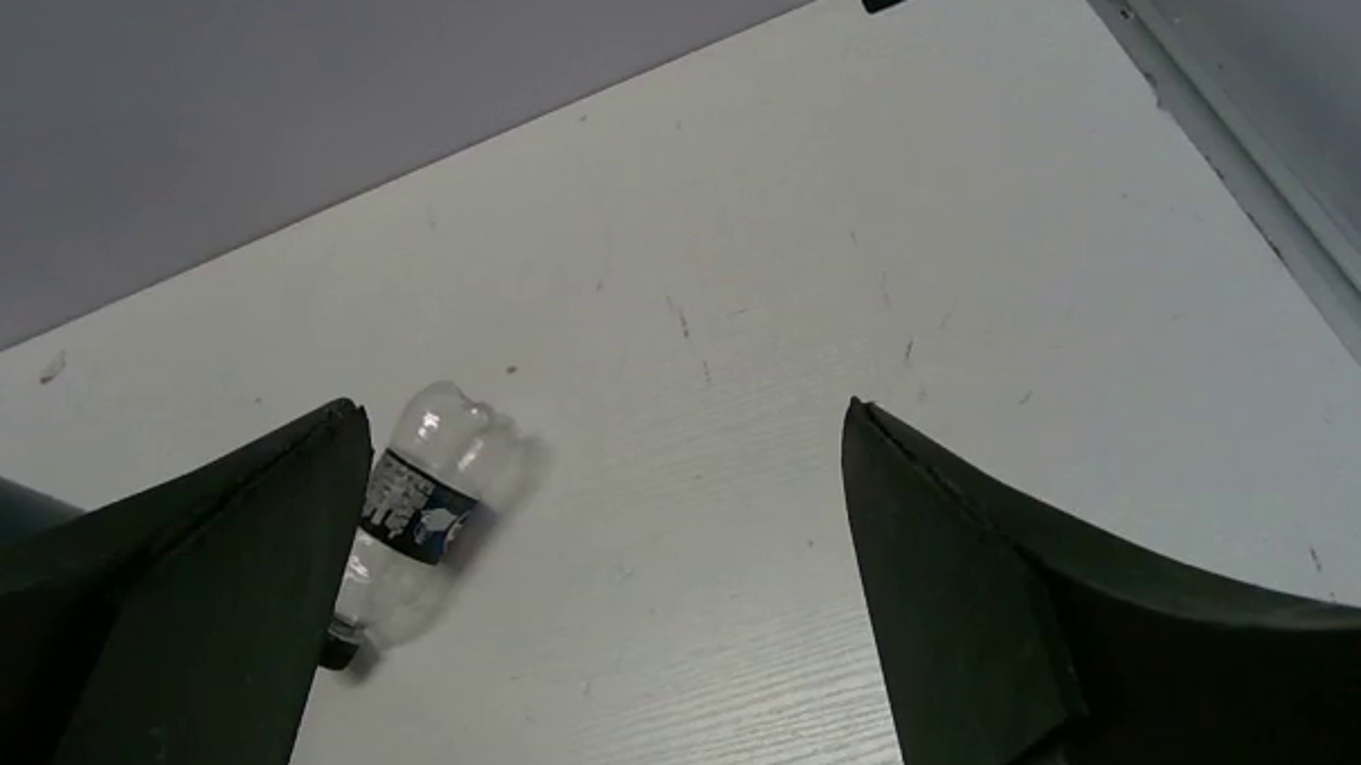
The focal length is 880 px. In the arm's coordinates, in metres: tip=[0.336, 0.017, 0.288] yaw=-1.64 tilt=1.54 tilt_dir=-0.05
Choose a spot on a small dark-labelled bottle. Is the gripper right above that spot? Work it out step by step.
Small dark-labelled bottle: at (424, 511)
Where the gripper would land: (900, 747)
Offset right in the picture ≈ -0.208 m
Offset up in the picture ≈ 0.115 m
Picture right, in the arm's axes = (cos(yaw), sin(yaw)) = (cos(-1.64), sin(-1.64)) = (-0.069, -0.998)
Picture up, in the arm's axes = (-sin(yaw), cos(yaw)) = (0.998, -0.069)
Move = offset right × picture right + offset up × picture up = -0.208 × (-0.069, -0.998) + 0.115 × (0.998, -0.069) = (0.129, 0.200) m
New position = tip + move = (0.336, 0.017) + (0.129, 0.200) = (0.465, 0.217) m
Distance to move = √(0.129² + 0.200²) = 0.238 m
Lined up (within 0.02 m)? 0.238 ≥ 0.02, so no
